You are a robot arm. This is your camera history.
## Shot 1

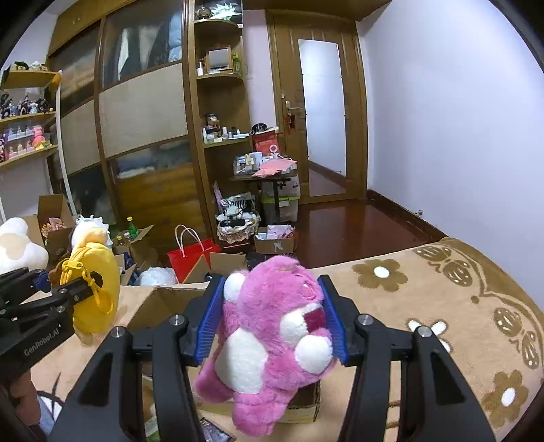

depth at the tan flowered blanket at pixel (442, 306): 0.270 metres
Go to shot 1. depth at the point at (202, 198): 1.255 metres
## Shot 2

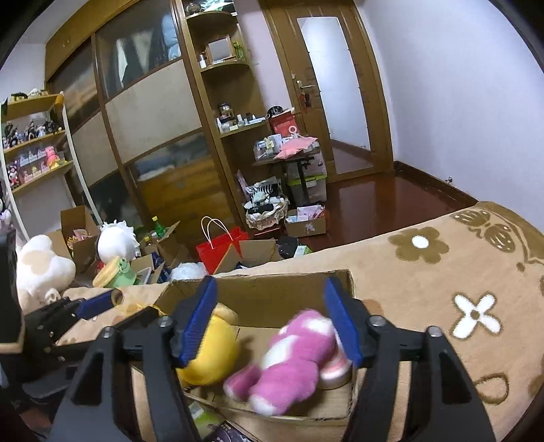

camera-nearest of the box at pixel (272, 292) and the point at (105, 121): the box at pixel (272, 292)
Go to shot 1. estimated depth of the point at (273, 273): 0.100 metres
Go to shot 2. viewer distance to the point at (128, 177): 1.178 metres
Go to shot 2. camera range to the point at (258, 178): 1.457 metres
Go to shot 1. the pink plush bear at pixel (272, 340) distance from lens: 0.090 metres
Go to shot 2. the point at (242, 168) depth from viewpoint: 1.403 metres
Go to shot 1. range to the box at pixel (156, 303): 0.272 metres
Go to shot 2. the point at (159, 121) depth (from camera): 1.020 metres
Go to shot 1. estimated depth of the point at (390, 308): 0.307 metres
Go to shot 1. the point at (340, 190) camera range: 2.080 metres
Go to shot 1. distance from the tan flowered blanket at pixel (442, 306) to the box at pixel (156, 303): 0.493 metres
